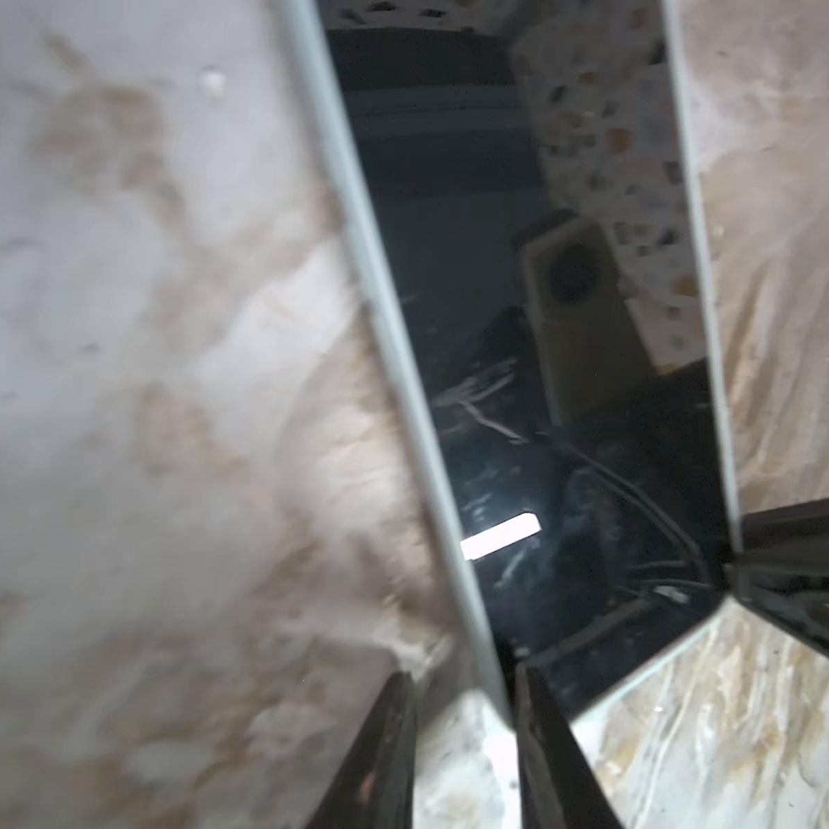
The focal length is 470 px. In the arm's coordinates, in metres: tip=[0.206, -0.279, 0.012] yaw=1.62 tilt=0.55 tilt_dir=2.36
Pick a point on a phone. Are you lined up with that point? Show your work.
Phone: at (525, 360)
Where the gripper would land: (443, 684)
Offset right in the image ≈ 0.018 m
Offset up in the image ≈ 0.064 m
Image right, in the arm's axes = (cos(yaw), sin(yaw)) = (cos(1.62), sin(1.62)) = (-0.049, 0.999)
Image up, in the arm's axes = (-sin(yaw), cos(yaw)) = (-0.999, -0.049)
Move = offset right · image right + offset up · image up = 0.018 · (-0.049, 0.999) + 0.064 · (-0.999, -0.049) = (-0.065, 0.015) m
Goal = tip + move = (0.206, -0.279) + (-0.065, 0.015) = (0.141, -0.264) m
Length of the move = √((-0.065)² + 0.015²) = 0.067 m
Lined up (within 0.02 m)? 0.067 ≥ 0.02, so no
